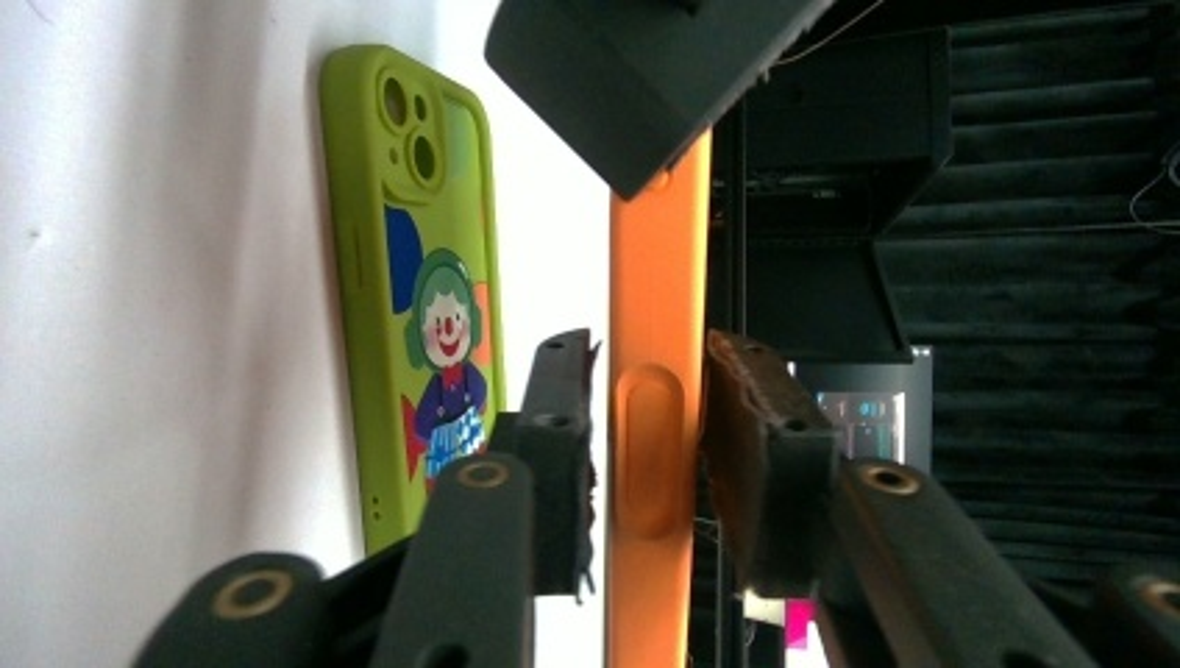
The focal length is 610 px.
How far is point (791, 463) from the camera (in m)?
0.075
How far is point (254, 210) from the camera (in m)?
0.131
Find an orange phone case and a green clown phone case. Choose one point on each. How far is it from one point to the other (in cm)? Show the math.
Orange phone case: pixel (658, 221), depth ≈ 8.2 cm
Green clown phone case: pixel (407, 148), depth ≈ 16.7 cm
Offset in the image plane ≈ 7.0 cm
Depth offset = 16.7 - 8.2 = 8.5 cm
Straight-line distance = √(offset in the image plane² + depth offset²) = √(7.0² + 8.5²) = 11.0 cm
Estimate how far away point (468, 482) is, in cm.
6.6
